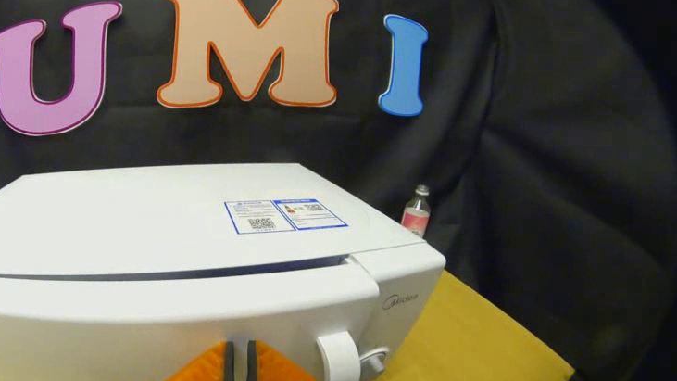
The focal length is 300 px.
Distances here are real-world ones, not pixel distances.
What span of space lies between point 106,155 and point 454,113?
0.835 meters

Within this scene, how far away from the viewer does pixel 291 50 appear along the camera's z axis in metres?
0.492

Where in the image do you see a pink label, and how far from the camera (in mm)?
[415,211], 603 mm

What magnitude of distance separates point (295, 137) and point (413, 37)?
0.425 metres

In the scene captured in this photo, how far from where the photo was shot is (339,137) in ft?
1.995

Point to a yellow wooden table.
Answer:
(483, 359)

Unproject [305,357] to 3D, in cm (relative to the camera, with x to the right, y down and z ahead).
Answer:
(-1.3, 11.3, 15.2)

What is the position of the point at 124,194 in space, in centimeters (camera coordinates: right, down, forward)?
(-18.0, 0.0, 20.4)

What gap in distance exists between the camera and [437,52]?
68.6 cm

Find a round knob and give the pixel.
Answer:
[374,359]

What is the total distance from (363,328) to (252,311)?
0.081 metres

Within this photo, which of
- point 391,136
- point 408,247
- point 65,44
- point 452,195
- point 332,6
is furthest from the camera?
point 452,195

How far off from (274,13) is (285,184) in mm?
406

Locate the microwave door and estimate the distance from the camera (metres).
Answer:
(112, 331), 0.089 metres

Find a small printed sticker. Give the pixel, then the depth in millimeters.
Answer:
[283,215], 220 millimeters

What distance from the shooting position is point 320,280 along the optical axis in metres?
0.154

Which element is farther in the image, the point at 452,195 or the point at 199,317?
the point at 452,195

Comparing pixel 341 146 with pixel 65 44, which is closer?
pixel 65 44

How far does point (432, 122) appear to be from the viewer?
74.0 centimetres

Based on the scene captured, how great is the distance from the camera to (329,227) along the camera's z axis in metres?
0.213

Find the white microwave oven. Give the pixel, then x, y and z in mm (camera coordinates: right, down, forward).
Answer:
(148, 222), at (-126, 23, 167)

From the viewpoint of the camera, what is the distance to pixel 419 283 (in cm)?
19.4

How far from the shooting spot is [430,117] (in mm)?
732
